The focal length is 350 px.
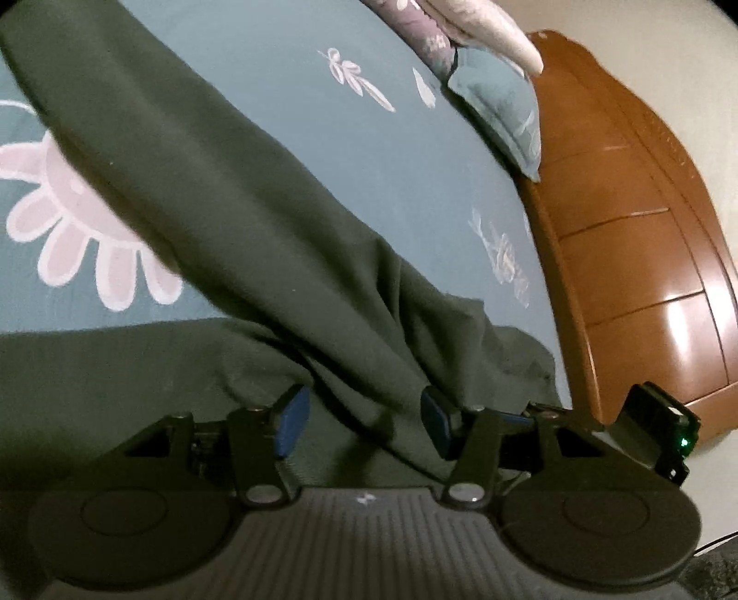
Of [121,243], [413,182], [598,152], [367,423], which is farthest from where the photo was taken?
[598,152]

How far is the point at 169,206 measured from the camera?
0.13 m

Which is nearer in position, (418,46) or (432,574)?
(432,574)

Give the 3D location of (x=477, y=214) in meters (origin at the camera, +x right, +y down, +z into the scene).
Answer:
(0.176, -0.155, 0.519)

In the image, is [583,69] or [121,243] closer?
[121,243]

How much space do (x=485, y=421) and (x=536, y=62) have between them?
108.6 cm

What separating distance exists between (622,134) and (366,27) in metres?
0.90

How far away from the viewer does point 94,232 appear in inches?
4.43

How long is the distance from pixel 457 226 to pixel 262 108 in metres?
0.29

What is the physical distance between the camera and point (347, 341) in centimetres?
17.4

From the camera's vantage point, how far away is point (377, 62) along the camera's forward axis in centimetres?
43.6

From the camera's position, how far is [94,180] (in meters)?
0.11

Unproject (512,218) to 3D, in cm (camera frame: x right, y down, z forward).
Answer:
(34.3, -22.1, 74.5)

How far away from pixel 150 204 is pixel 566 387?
2.702 feet

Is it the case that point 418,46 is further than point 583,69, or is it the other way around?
point 583,69

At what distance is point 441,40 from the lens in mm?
663

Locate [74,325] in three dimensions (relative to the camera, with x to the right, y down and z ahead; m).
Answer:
(-0.115, 0.005, 0.098)

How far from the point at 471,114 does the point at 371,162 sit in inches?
27.02

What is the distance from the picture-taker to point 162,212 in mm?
128

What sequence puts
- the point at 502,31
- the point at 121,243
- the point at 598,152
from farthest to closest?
the point at 598,152 → the point at 502,31 → the point at 121,243

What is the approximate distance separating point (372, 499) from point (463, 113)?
91.8 cm

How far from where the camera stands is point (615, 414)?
24.70 inches

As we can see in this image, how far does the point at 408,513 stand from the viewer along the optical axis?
0.187ft
